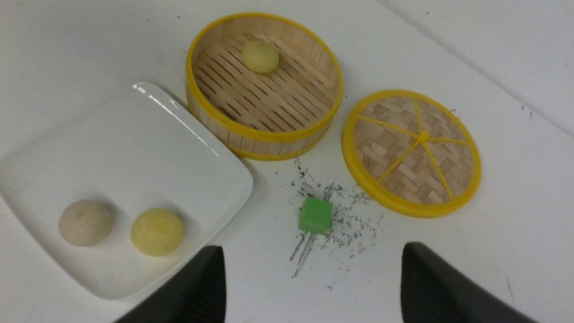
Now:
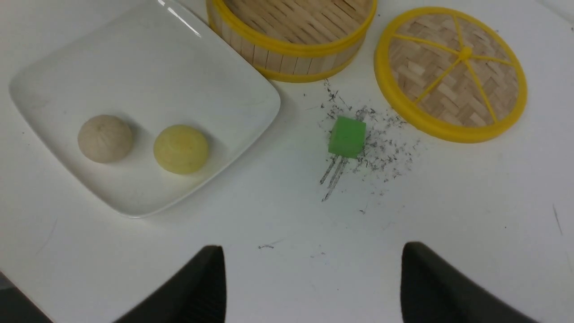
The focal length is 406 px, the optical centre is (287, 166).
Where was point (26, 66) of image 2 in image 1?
[11, 149]
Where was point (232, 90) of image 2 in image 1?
[208, 170]
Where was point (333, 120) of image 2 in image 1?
[303, 197]
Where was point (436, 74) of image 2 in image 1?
[397, 155]
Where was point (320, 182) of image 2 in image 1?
[290, 259]
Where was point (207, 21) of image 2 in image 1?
[186, 104]
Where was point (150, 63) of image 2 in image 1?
[130, 145]
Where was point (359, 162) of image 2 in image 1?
[327, 238]
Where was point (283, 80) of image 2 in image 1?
[256, 159]
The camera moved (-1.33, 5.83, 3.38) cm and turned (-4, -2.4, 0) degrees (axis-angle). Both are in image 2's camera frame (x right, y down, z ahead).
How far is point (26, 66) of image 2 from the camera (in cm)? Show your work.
Same point in image 1: (11, 149)
Lens distortion: small
With the camera's turn undone = (11, 149) rotated by (4, 2.4, 0) degrees = (34, 121)
Parallax in y = 121 − 66 = 55 px
Pixels from centre = 121 − 166 = -45 px
Depth = (focal length × move down − pixels from centre × move ahead) ÷ parallax = (406 × 5.83 − (-45) × 3.38) ÷ 55 = (2366.98 − (-152.1)) ÷ 55 = 2519.08 ÷ 55 = 45.8 cm
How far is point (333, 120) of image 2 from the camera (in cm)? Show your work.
Same point in image 1: (303, 197)
Lens distortion: small
With the camera's turn undone = (303, 197) rotated by (4, 2.4, 0) degrees = (320, 169)
Parallax in y = 169 − 120 = 49 px
Pixels from centre = 169 − 166 = 3 px
Depth = (focal length × move down − pixels from centre × move ahead) ÷ parallax = (406 × 5.83 − 3 × 3.38) ÷ 49 = (2366.98 − 10.14) ÷ 49 = 2356.84 ÷ 49 = 48.1 cm
